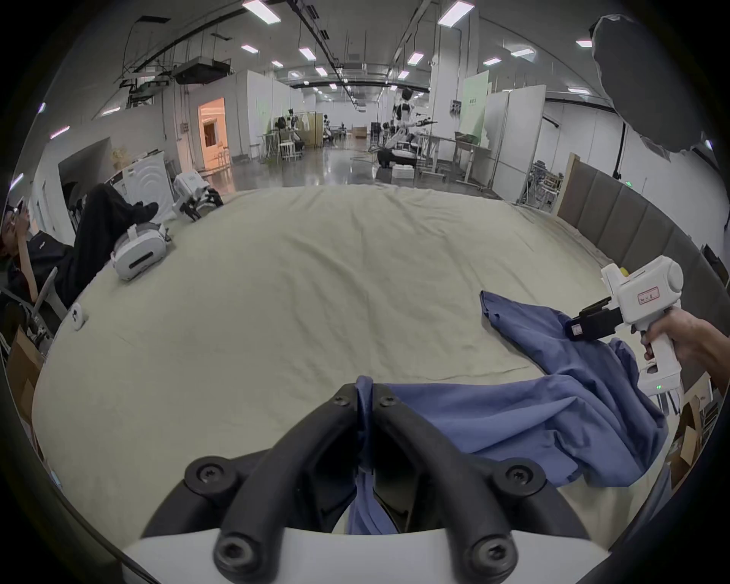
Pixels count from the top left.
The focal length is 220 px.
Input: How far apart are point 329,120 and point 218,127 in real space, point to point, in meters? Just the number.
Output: 3.42
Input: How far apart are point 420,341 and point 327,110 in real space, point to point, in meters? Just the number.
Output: 7.00
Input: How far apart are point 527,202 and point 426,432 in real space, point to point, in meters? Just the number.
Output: 4.34
